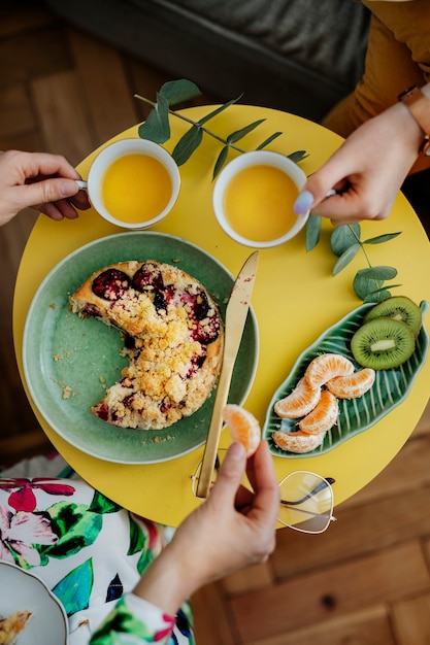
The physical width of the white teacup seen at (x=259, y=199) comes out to 9.2 centimeters.
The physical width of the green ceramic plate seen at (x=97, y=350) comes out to 22.7 centimeters.
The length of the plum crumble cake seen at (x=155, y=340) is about 15.8 centimeters.
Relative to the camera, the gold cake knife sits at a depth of 86.7 centimeters.
